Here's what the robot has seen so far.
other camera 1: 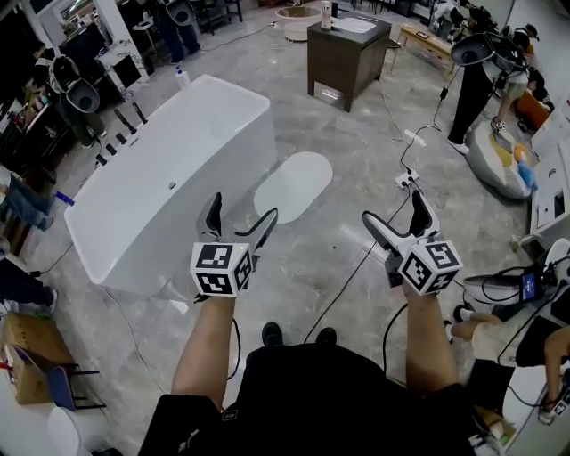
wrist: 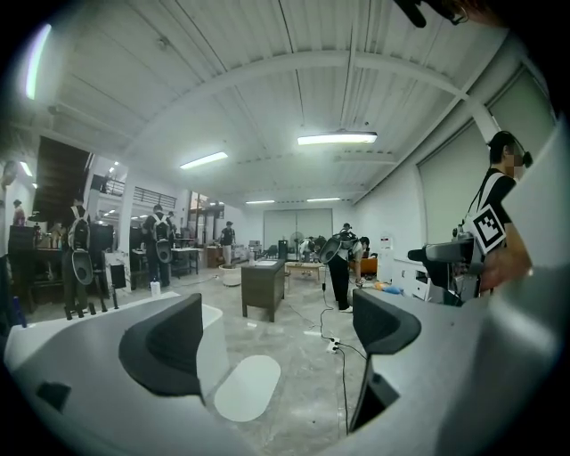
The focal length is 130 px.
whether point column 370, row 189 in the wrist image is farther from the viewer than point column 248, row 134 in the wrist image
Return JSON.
{"answer": true}
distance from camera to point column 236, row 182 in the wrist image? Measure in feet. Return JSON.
{"answer_ft": 13.1}
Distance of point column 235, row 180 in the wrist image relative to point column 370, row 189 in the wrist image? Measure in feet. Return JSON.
{"answer_ft": 13.7}
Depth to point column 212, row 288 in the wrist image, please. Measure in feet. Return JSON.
{"answer_ft": 8.5}
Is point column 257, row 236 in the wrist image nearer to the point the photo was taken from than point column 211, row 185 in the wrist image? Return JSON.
{"answer": false}
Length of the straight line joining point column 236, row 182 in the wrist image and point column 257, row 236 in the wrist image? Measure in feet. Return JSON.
{"answer_ft": 7.1}
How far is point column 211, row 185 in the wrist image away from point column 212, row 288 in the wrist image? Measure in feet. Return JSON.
{"answer_ft": 10.8}
